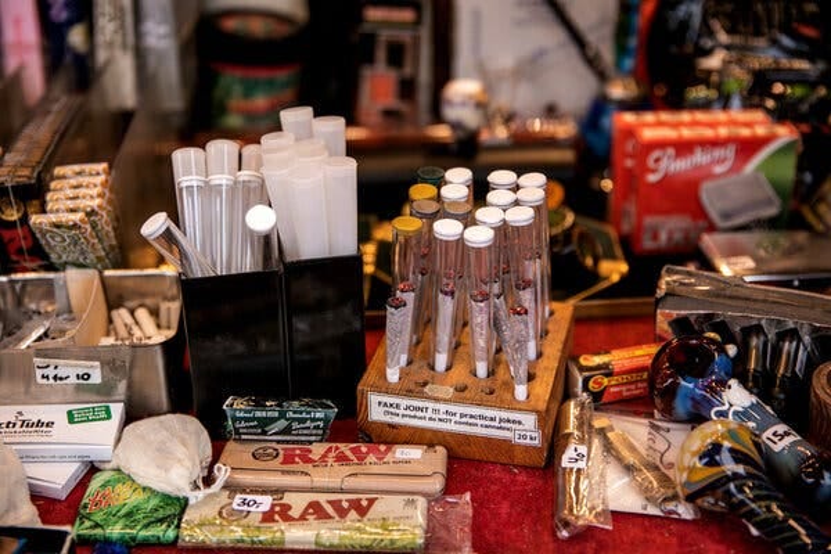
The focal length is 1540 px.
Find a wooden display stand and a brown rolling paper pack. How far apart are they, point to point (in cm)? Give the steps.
Wooden display stand: at (468, 400), depth: about 81.2 cm
Brown rolling paper pack: at (338, 466), depth: about 80.9 cm
Offset across the image: about 7.6 cm
Depth offset = 81.2 - 80.9 = 0.3 cm
Total distance = sqrt(offset across the image^2 + depth offset^2) = sqrt(7.6^2 + 0.3^2) = 7.6 cm
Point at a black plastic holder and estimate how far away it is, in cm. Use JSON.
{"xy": [276, 335], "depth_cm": 82.4}
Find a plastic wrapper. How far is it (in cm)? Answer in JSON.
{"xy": [306, 522], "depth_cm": 77.3}
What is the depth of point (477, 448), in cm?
82.7
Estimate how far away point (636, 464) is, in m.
0.812
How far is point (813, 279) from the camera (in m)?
0.933
